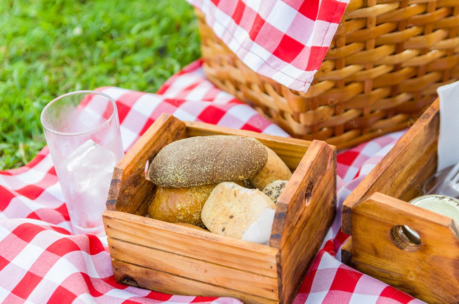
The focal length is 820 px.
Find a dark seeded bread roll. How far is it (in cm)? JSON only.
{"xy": [207, 160], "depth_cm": 85.2}
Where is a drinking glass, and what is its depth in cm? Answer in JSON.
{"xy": [83, 152], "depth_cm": 91.3}
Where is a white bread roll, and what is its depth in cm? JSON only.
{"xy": [239, 212], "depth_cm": 81.5}
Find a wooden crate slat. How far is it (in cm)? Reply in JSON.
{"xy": [191, 243], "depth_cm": 80.3}
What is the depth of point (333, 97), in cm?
97.9
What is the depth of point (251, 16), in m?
0.938
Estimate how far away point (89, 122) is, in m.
0.967
